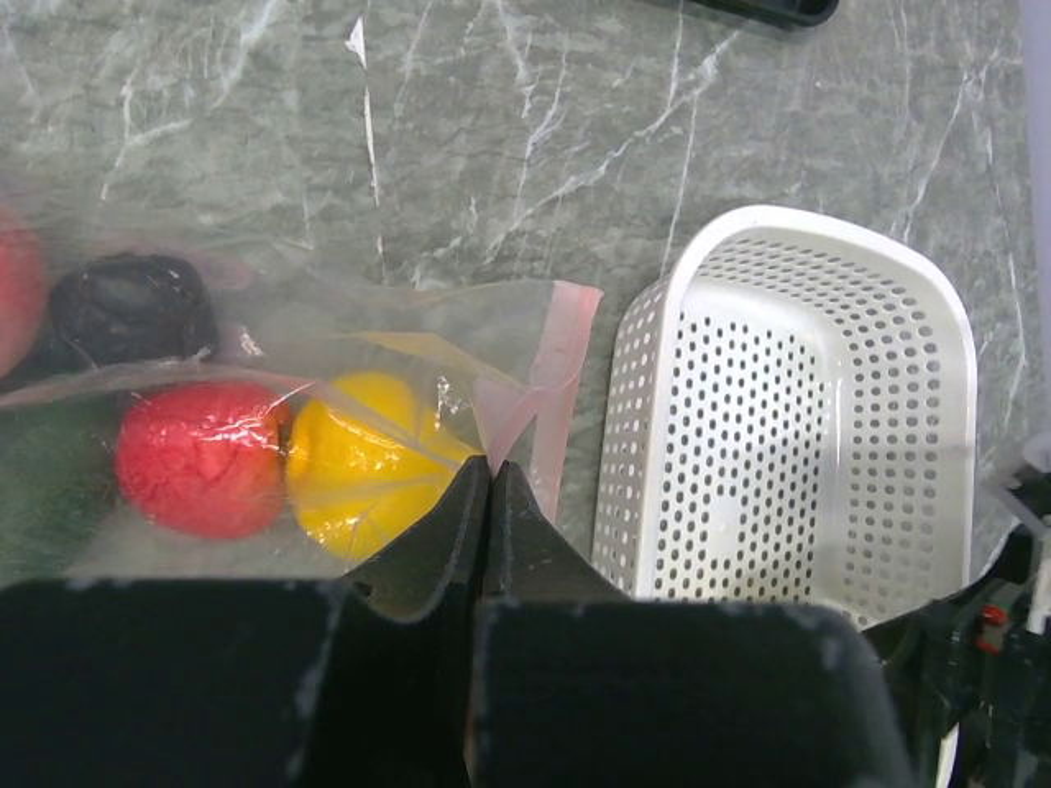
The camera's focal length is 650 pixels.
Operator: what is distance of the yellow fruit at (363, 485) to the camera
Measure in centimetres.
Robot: 25.1 centimeters
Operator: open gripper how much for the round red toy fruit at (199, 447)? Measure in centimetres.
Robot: 6.0 centimeters
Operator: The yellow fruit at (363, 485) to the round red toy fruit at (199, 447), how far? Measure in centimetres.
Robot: 6.1 centimeters
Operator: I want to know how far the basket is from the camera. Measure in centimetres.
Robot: 44.1 centimeters
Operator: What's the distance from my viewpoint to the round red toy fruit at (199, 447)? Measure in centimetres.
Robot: 23.5 centimeters
